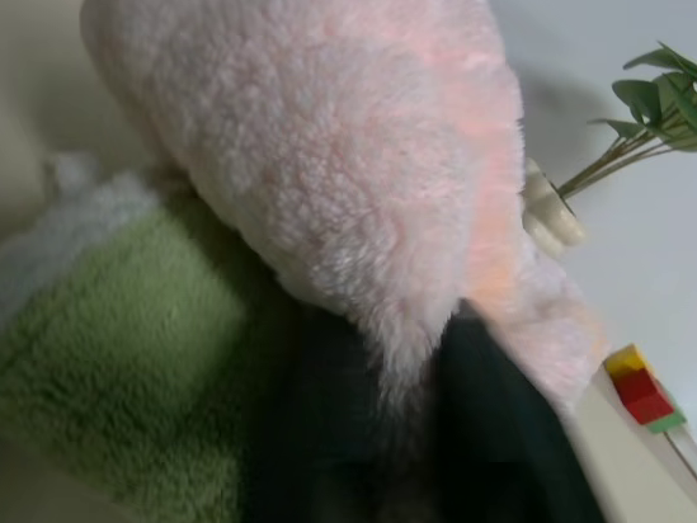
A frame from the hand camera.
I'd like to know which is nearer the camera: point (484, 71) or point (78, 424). Point (78, 424)
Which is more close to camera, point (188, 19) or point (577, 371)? Point (188, 19)
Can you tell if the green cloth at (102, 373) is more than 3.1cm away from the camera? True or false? True
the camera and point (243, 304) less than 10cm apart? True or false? True
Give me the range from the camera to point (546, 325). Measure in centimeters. About 10.8cm
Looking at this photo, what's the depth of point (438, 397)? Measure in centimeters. About 6.9cm
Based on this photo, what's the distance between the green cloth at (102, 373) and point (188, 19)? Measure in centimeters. About 5.4cm
